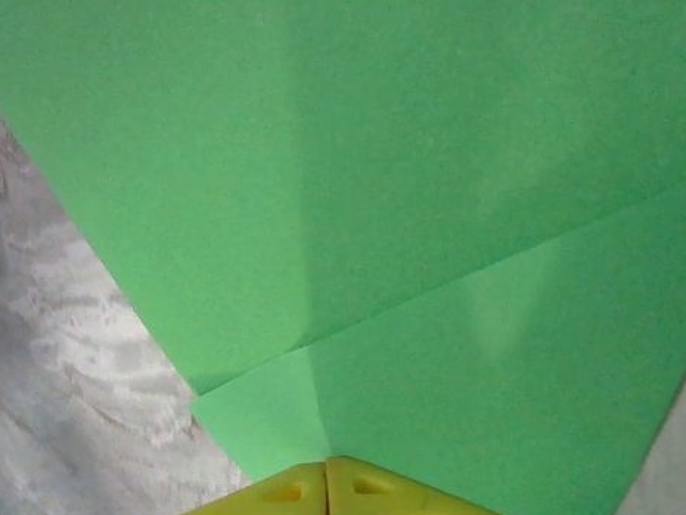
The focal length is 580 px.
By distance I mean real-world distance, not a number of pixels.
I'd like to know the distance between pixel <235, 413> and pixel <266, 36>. 2.6 inches
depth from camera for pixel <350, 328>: 2.8 inches
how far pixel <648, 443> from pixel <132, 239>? 3.2 inches
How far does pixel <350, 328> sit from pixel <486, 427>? 0.8 inches
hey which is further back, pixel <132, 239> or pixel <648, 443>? Pixel <132, 239>
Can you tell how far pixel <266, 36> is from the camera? 2.4 inches
